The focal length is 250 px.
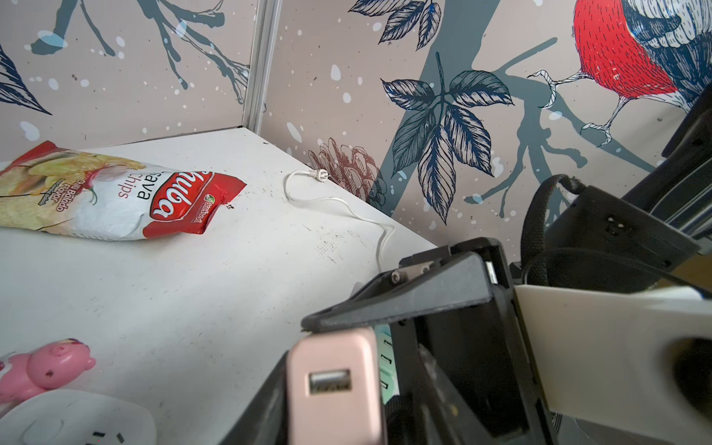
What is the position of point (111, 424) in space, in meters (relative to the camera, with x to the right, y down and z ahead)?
(-0.184, 0.147, 0.189)

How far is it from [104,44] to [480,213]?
81.3 cm

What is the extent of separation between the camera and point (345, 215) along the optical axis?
1.931 ft

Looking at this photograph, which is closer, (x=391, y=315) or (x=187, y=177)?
(x=391, y=315)

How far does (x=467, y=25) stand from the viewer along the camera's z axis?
491mm

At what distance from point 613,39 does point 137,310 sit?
2.635ft

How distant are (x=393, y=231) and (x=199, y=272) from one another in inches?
15.99

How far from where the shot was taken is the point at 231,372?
267 millimetres

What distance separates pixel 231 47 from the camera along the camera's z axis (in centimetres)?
62.0

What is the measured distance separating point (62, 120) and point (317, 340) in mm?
607

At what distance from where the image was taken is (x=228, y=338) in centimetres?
29.0

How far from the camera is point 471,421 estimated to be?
0.062 metres

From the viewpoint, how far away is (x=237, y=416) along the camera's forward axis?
0.242 metres

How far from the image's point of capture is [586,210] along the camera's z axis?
0.152m

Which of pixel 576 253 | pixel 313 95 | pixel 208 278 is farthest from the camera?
pixel 313 95

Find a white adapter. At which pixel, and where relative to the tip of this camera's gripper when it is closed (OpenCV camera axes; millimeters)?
[77,420], offset (-204, 90, 90)

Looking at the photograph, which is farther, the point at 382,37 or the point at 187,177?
the point at 382,37

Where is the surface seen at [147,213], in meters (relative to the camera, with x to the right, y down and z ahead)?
(-0.272, -0.004, 0.328)
